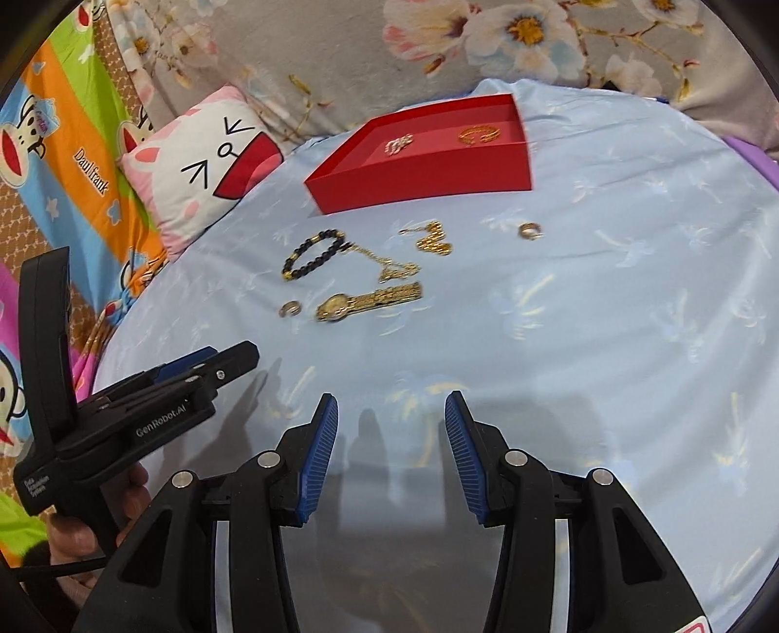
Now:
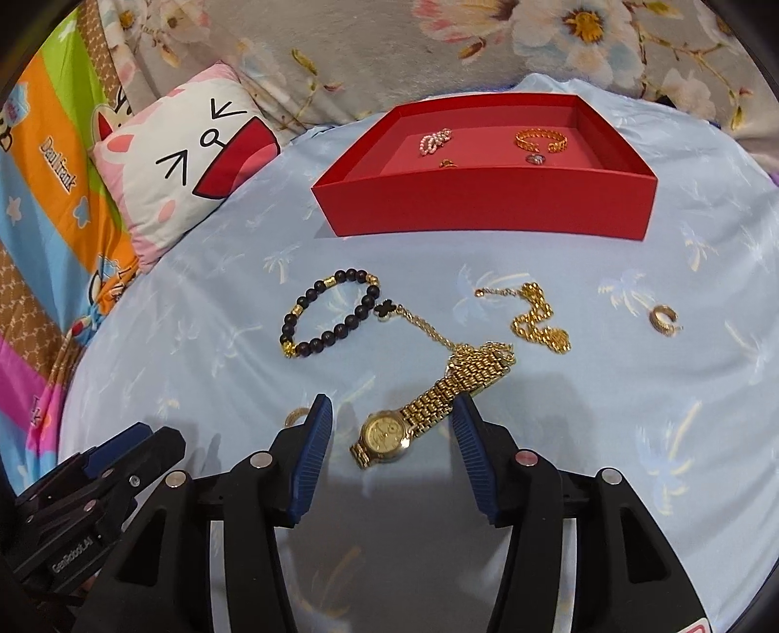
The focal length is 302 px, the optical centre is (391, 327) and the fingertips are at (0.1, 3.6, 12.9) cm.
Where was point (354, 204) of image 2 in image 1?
[337, 190]
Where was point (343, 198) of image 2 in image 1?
[328, 187]
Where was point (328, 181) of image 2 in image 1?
[318, 175]
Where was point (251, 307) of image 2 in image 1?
[264, 261]
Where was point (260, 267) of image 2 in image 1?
[270, 239]
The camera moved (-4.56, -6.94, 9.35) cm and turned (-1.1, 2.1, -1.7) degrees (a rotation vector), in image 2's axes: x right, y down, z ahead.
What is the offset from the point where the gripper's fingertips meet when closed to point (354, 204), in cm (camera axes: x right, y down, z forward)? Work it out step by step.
Same point in image 1: (337, 190)
Lens distortion: too large to triangulate
Estimated depth ≈ 20.6 cm
Right of the camera ≈ -2.7 cm
Down from the camera ≈ -9.0 cm
Offset = (right, down, depth) - fingertips = (-2.7, -9.0, 20.6) - (0.1, 3.6, 12.9) = (-2.8, -12.6, 7.7) cm
Between the fingers? no
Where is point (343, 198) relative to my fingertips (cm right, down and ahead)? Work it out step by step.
Same point in image 1: (328, 187)
Lens distortion: too large to triangulate
Estimated depth ≈ 20.5 cm
Right of the camera ≈ -3.5 cm
Down from the camera ≈ -9.4 cm
Offset = (right, down, depth) - fingertips = (-3.5, -9.4, 20.5) - (0.1, 3.6, 12.9) = (-3.6, -13.0, 7.6) cm
Between the fingers? no
